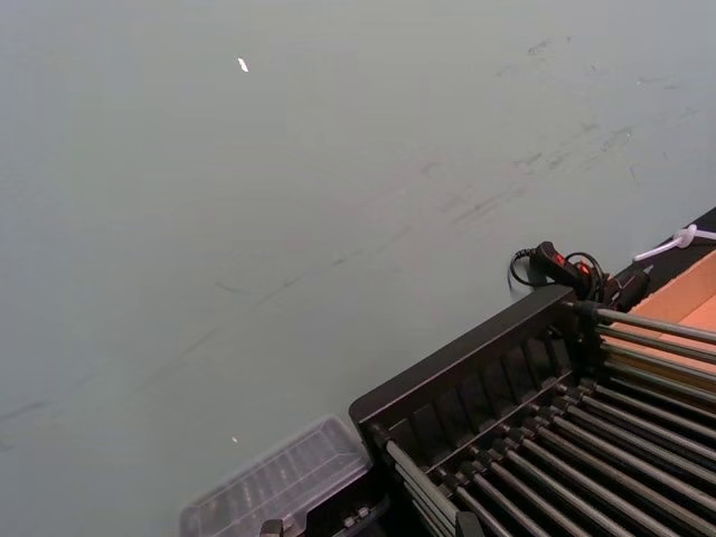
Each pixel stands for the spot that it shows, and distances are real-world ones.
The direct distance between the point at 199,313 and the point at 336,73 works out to 23.7 centimetres.
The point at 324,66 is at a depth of 36.8 centimetres.
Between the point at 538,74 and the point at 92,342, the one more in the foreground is the point at 92,342.
